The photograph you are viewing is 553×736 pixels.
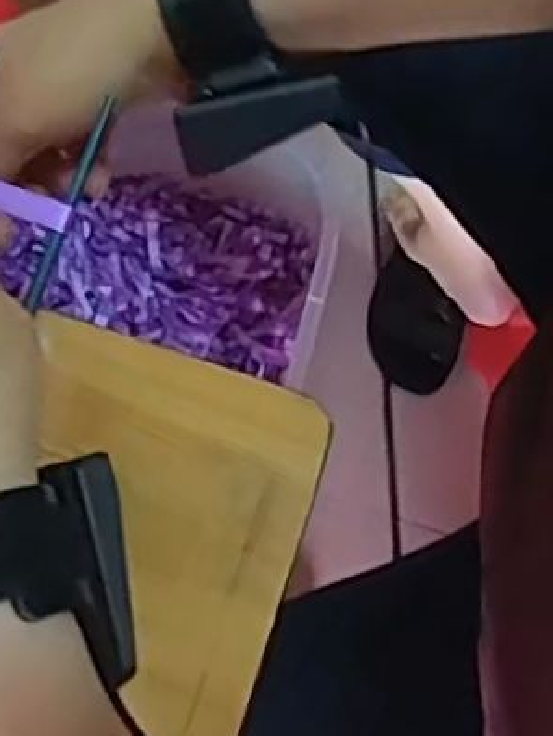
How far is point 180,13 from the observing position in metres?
0.408

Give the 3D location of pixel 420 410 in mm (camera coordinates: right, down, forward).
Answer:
(153, 44, 1136)

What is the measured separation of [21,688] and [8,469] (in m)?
0.058

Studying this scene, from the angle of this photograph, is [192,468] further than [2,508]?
Yes

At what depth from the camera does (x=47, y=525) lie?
0.307m

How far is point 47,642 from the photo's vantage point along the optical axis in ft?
0.962

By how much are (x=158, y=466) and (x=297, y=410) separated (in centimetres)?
5.1

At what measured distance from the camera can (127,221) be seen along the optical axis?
988 mm

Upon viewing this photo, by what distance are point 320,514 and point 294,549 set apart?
72.1cm

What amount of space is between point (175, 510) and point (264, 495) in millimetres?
31

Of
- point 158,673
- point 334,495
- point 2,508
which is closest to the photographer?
point 2,508

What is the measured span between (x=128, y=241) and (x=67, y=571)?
2.302 feet

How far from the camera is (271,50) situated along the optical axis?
43.1 cm

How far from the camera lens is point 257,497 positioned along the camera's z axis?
0.374m

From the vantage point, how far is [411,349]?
1.056 metres

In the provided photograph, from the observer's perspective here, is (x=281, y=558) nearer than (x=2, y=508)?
No

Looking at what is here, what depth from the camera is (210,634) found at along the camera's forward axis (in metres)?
0.371

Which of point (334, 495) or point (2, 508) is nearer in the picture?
point (2, 508)

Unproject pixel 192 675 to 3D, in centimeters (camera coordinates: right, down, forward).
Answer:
(-2.7, 10.0, 37.0)

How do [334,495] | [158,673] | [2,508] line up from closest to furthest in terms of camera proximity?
[2,508], [158,673], [334,495]

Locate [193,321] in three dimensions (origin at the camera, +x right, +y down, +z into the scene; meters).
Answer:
(-0.075, -0.044, 0.991)

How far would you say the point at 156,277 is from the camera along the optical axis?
97.8 cm
